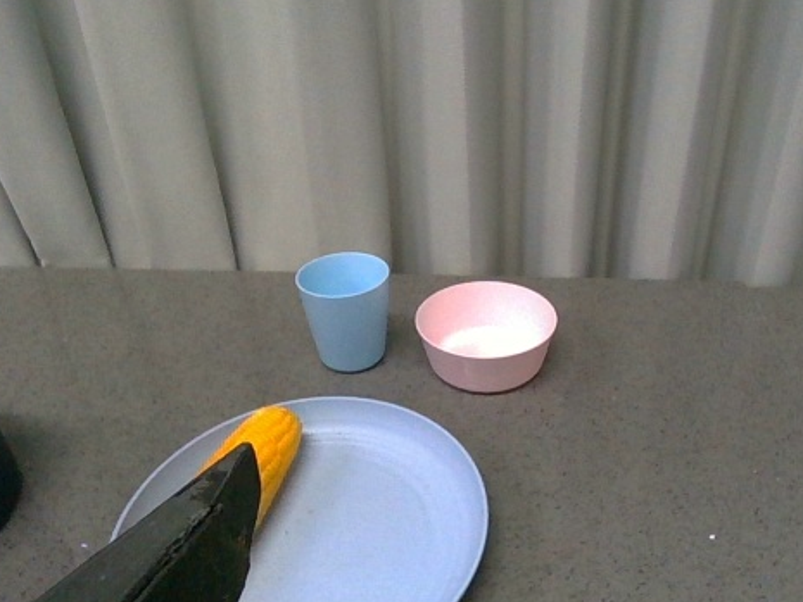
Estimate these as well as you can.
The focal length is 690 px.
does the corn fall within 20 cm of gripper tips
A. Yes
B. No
B

